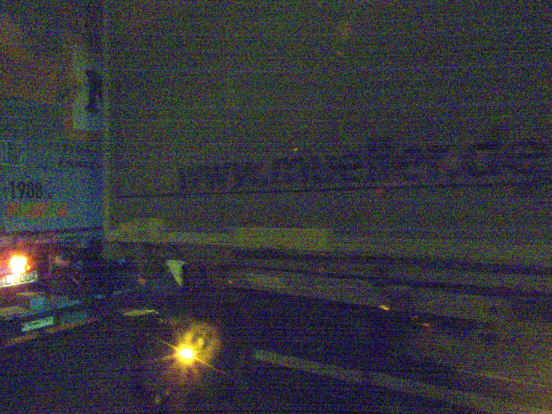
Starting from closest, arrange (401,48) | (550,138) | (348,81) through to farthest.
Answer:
(550,138) < (401,48) < (348,81)

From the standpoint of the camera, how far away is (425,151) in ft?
4.55

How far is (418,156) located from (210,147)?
1026 mm

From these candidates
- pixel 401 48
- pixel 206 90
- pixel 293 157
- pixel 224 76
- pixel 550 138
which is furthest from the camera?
pixel 206 90

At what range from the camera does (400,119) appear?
1.38m

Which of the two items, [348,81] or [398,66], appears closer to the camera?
[398,66]

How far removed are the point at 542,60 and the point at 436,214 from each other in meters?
0.54

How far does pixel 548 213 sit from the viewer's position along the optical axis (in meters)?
1.22

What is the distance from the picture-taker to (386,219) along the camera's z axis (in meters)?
1.49

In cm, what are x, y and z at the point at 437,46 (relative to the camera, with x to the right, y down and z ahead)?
(55, -52, 133)

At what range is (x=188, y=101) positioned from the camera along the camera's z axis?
2.02 metres

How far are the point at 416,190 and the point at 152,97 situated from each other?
1.48 meters

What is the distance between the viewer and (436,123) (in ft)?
4.27

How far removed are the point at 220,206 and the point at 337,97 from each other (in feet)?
2.44

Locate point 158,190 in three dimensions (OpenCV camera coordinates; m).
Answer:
(-0.65, -0.09, 2.10)

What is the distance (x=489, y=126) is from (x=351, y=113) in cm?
47

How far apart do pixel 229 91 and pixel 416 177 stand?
2.94 feet

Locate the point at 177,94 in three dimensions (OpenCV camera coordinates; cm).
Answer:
(-53, -58, 202)

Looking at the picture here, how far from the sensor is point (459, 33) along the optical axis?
4.22 ft

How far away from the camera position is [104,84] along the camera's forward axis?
7.34 feet

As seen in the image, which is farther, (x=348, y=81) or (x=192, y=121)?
(x=192, y=121)

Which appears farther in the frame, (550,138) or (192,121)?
(192,121)

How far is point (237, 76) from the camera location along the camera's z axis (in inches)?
73.0
